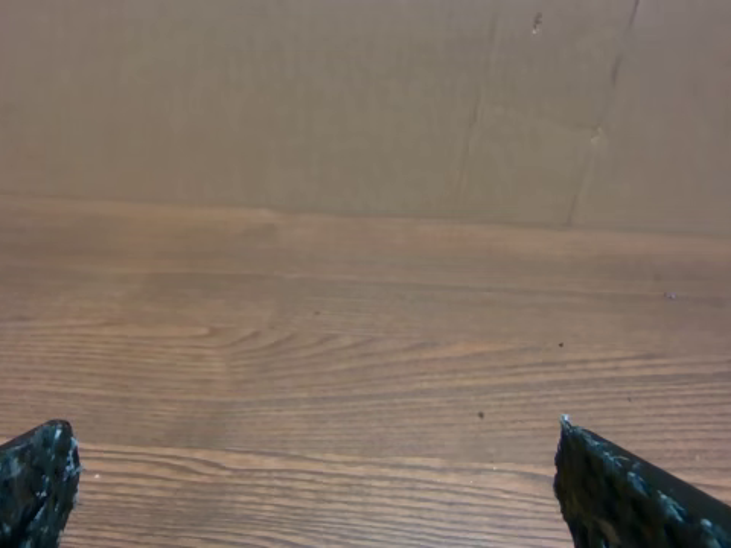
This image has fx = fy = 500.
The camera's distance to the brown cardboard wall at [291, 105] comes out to 22.1 inches.
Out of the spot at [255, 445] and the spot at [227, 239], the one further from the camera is the spot at [227, 239].
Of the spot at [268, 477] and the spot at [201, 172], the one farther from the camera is the spot at [201, 172].
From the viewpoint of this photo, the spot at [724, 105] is 23.3 inches away.
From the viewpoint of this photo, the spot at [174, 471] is 10.8 inches away.
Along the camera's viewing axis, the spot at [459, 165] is 23.9 inches out.
